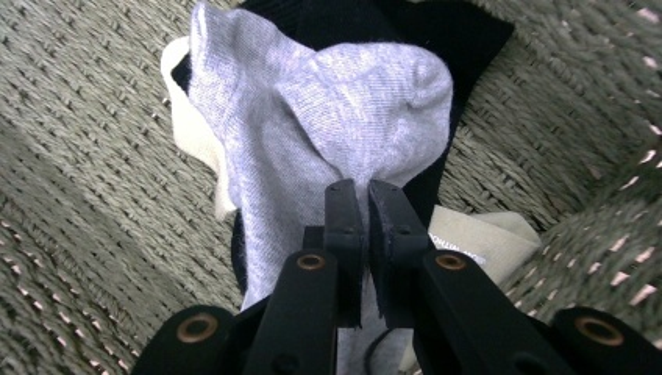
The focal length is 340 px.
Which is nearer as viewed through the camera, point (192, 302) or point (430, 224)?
point (430, 224)

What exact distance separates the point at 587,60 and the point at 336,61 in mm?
99

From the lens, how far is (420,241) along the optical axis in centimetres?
7.6

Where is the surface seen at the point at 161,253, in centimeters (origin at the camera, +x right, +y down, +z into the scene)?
(-9.6, 3.8, 19.2)

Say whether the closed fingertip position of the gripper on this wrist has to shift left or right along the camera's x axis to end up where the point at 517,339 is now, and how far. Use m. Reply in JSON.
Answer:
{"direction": "right", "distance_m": 0.019}

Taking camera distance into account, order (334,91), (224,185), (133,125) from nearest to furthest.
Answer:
(334,91) < (224,185) < (133,125)

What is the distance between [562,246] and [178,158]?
0.616ft

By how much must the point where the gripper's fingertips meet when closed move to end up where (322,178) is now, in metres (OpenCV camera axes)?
(-0.011, -0.009, 0.001)

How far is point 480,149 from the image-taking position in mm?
157

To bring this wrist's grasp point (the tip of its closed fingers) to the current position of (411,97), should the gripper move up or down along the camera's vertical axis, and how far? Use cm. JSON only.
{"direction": "up", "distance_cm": 3.5}

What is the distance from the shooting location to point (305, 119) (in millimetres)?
110

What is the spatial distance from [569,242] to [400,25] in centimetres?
11.4

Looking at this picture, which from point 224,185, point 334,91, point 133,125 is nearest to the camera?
point 334,91

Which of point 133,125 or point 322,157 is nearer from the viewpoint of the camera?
point 322,157

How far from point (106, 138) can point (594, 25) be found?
0.750ft

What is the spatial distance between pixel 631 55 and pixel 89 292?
275 mm

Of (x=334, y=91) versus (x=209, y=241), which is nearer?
(x=334, y=91)

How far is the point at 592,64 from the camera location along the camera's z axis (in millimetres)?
130

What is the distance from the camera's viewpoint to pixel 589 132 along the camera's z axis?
14.9 centimetres

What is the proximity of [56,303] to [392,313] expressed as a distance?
7.45 inches

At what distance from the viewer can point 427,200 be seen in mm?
142

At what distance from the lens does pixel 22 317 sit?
0.162 m

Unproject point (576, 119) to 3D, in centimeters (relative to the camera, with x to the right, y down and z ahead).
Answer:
(11.0, -3.0, 15.0)

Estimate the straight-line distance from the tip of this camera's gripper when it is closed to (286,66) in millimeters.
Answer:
54

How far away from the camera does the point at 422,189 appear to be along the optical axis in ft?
0.458

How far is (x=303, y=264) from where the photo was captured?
7.1 centimetres

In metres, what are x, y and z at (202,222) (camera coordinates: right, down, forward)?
(-0.070, 0.019, 0.185)
